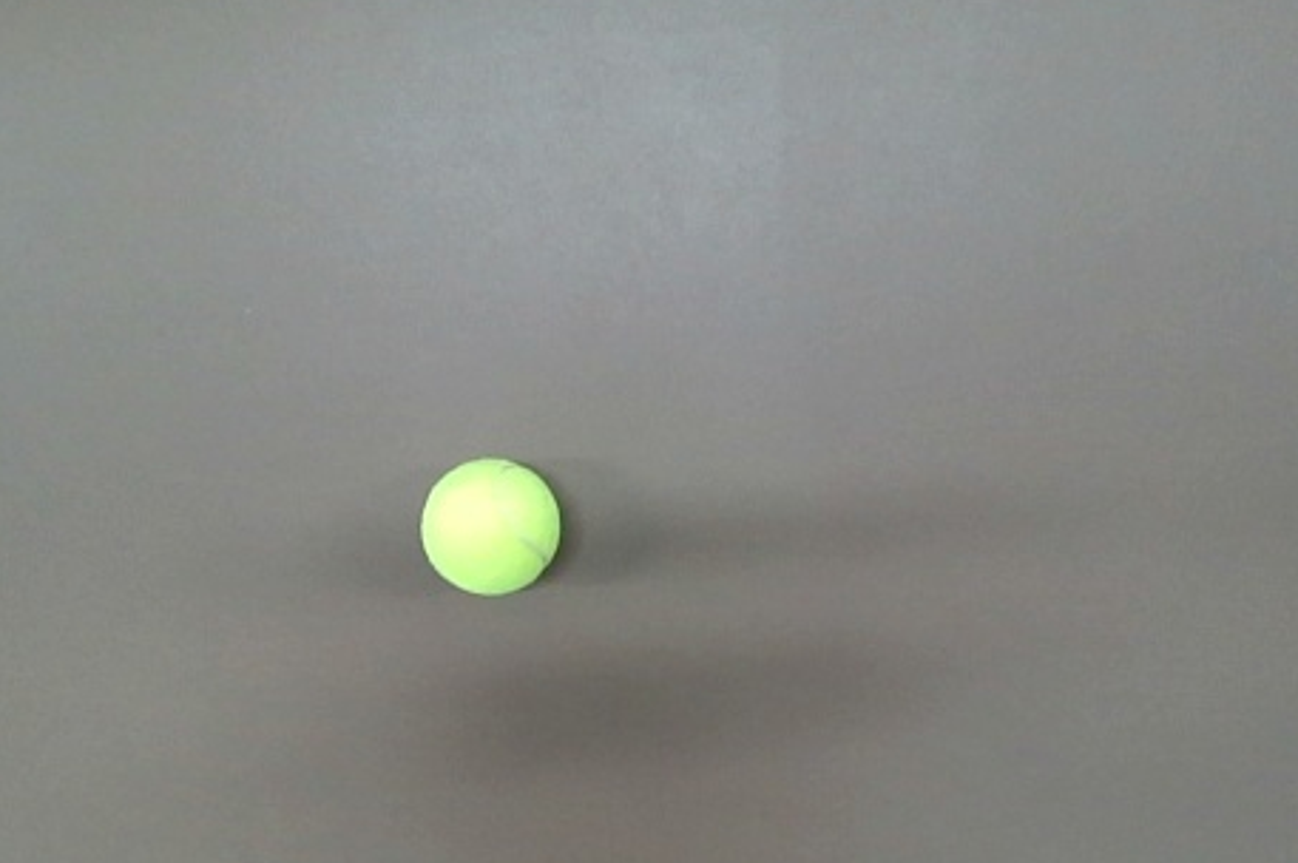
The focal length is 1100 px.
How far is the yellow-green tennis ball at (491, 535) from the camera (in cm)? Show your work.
Physical span ≈ 6.5 cm
Endpoints: (491, 458), (491, 597)
Apparent span = 597 − 458 = 139 px
Distance from the camera = focal length × physical span ÷ apparent span = 1100 × 6.5 ÷ 139 = 51.4 cm
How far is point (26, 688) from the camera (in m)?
0.579
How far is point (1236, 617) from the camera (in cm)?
54.7
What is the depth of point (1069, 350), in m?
0.524
